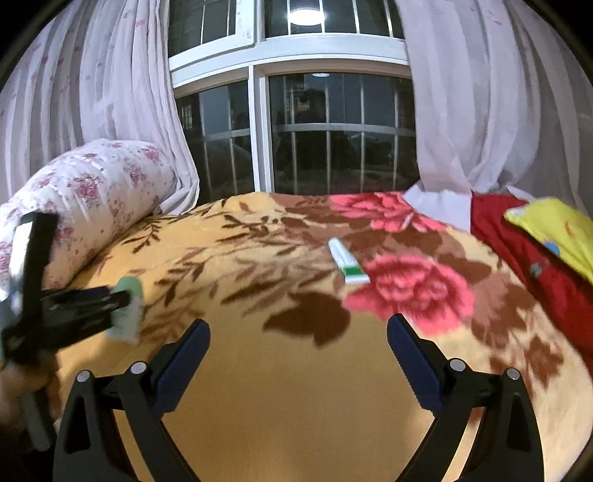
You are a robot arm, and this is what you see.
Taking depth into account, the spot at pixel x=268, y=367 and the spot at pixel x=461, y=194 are 55.1 cm apart.
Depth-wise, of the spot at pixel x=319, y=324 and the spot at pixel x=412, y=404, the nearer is the spot at pixel x=412, y=404.
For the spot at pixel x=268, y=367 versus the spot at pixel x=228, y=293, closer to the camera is the spot at pixel x=268, y=367.
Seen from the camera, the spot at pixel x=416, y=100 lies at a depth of 37.1 cm.
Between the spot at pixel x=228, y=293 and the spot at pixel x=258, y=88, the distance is 52.8 cm.
